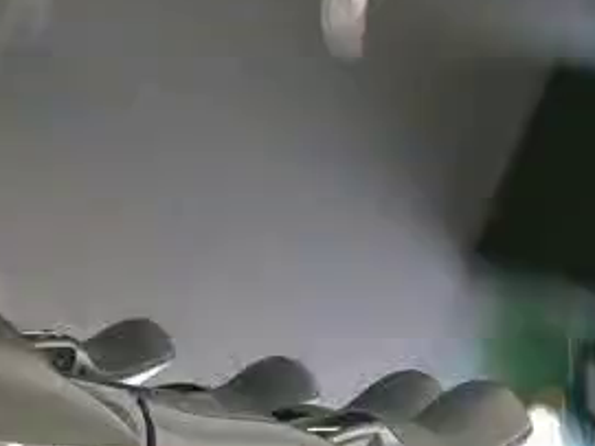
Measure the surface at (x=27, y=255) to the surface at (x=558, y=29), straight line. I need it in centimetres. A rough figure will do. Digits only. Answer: 39
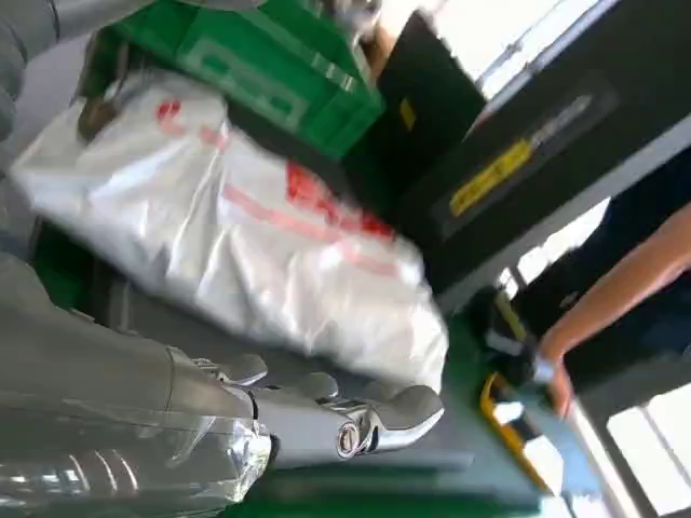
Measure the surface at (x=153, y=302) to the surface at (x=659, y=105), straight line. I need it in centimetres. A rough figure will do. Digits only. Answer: 43
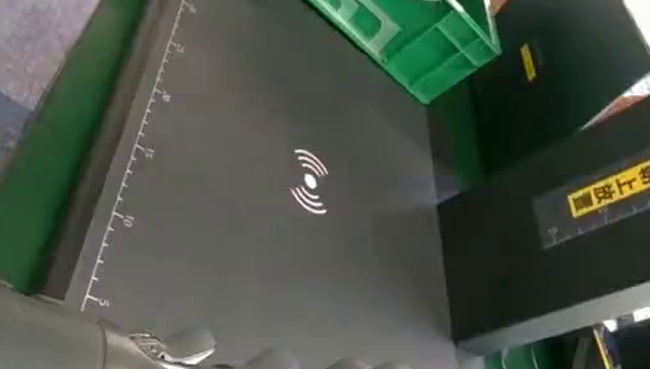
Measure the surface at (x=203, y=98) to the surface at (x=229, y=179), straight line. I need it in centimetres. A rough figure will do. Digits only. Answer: 6
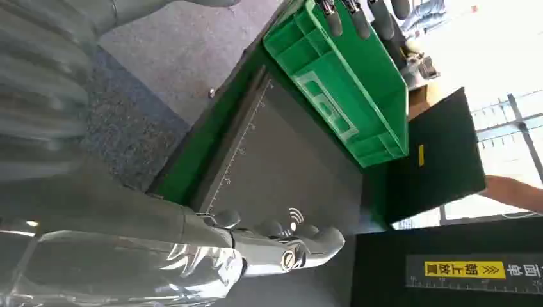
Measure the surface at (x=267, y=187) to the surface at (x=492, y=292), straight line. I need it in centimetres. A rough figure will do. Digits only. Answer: 31
